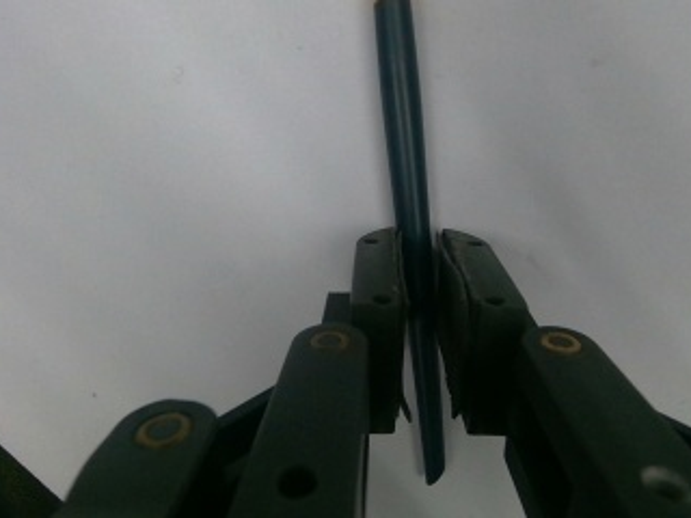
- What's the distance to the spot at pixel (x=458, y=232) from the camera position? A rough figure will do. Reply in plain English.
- About 102 millimetres.
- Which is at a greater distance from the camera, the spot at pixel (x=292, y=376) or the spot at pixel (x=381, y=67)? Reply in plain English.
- the spot at pixel (x=381, y=67)
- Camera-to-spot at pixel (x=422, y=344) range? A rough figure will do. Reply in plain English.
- I'd estimate 95 millimetres.
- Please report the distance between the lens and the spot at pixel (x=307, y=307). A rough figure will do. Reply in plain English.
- About 112 millimetres.
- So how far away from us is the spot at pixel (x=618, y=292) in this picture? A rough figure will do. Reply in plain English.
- Roughly 103 millimetres from the viewpoint.
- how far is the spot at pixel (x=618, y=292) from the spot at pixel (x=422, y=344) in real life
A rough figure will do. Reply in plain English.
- Roughly 49 millimetres in a straight line.
